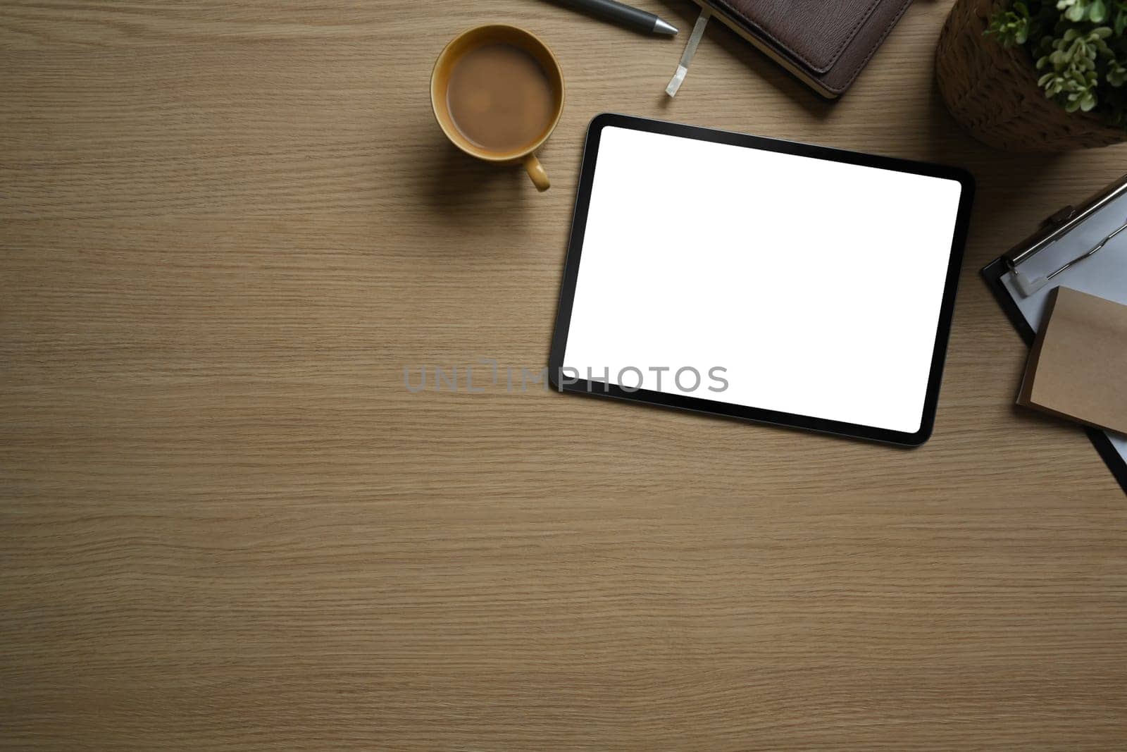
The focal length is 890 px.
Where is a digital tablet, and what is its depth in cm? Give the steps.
Location: (758, 280)
Endpoints: (569, 249), (951, 306)
Apparent size = √((951 - 569)² + (306 - 249)²) = 386 px
True size ≈ 24.9 cm
Distance = focal length · true size / apparent size = 890 · 24.9 / 386 = 57.4 cm
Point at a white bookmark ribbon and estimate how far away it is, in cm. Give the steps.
Location: (689, 52)
Endpoints: (670, 95), (707, 8)
Apparent size = √((707 - 670)² + (95 - 8)²) = 95 px
True size ≈ 6.1 cm
Distance = focal length · true size / apparent size = 890 · 6.1 / 95 = 57.1 cm
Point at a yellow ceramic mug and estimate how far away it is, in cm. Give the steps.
Location: (443, 90)
Endpoints: (471, 28), (540, 189)
Apparent size = √((540 - 471)² + (189 - 28)²) = 175 px
True size ≈ 10.7 cm
Distance = focal length · true size / apparent size = 890 · 10.7 / 175 = 54.4 cm
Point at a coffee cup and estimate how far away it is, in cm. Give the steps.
Location: (499, 96)
Endpoints: (470, 29), (539, 189)
Apparent size = √((539 - 470)² + (189 - 29)²) = 174 px
True size ≈ 10.8 cm
Distance = focal length · true size / apparent size = 890 · 10.8 / 174 = 55.2 cm
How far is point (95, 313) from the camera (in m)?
0.60
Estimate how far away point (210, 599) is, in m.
0.59
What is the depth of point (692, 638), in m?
0.58
